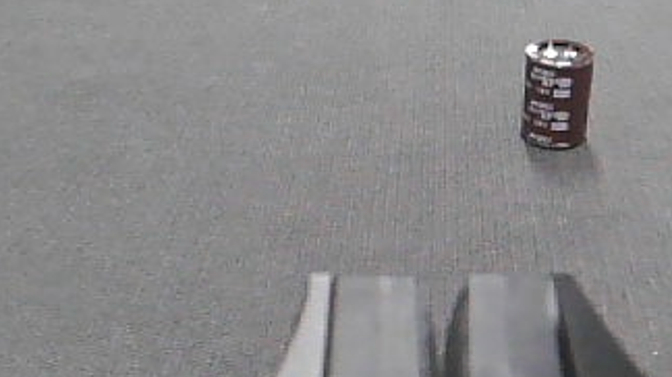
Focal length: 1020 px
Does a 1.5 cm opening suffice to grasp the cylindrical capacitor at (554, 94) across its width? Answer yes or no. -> no
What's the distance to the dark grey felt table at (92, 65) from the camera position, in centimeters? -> approx. 50.4 cm
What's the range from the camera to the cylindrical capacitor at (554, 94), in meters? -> approx. 0.444 m
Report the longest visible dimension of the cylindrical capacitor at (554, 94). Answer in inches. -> approx. 1.9 in
